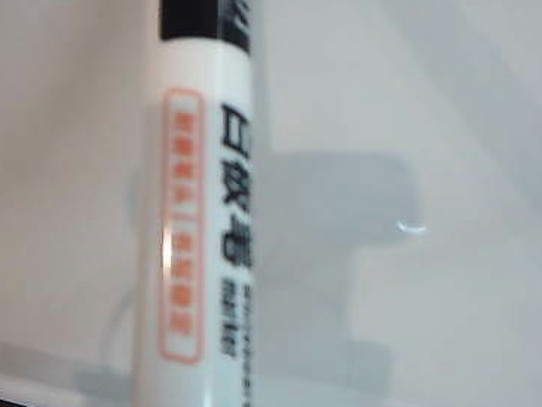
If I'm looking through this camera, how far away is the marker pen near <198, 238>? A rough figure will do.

0.09 m

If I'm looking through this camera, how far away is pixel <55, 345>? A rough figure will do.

0.32 m

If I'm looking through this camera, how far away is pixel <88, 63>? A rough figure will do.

0.18 m

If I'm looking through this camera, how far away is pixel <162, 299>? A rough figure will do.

0.08 m

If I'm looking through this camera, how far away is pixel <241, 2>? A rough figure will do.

0.09 m

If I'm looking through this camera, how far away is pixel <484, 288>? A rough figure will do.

0.20 m

